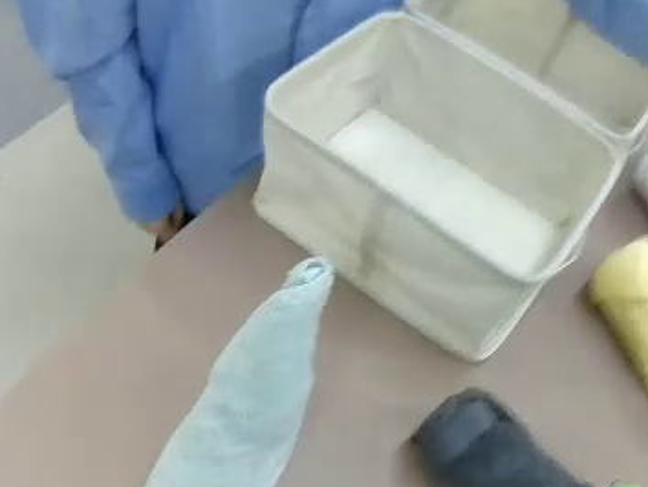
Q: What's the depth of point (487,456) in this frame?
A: It's roughly 18.4 inches from the lens.
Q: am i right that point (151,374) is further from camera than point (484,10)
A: no
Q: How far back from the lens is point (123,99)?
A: About 28.5 inches from the camera.
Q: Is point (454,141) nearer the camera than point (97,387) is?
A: no
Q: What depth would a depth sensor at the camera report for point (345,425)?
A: Close to 21.4 inches.
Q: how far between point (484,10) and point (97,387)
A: I'd say 26.0 inches.
